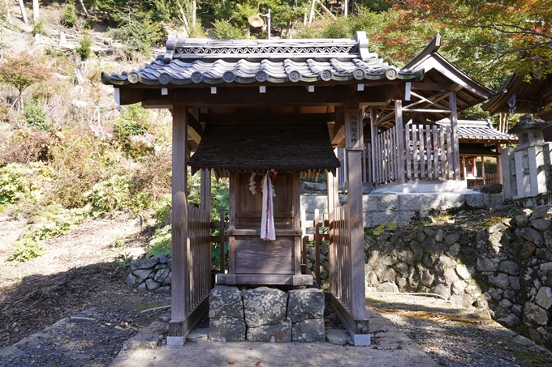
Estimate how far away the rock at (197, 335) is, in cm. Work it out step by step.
Opposite edges: (186, 337), (208, 335)
Real size ≈ 29.9 cm
Size in the image = sqrt((208 - 186)^2 + (337 - 335)^2) = 22 px
Focal length ≈ 370 px
Depth = focal length * real size / size in the image = 370 * 29.9 / 22 = 502.9 cm
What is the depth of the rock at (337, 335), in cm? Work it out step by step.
Opposite edges: (325, 336), (351, 337)
Real size ≈ 34.8 cm
Size in the image = sqrt((351 - 325)^2 + (337 - 336)^2) = 26 px
Depth = focal length * real size / size in the image = 370 * 34.8 / 26 = 495.2 cm
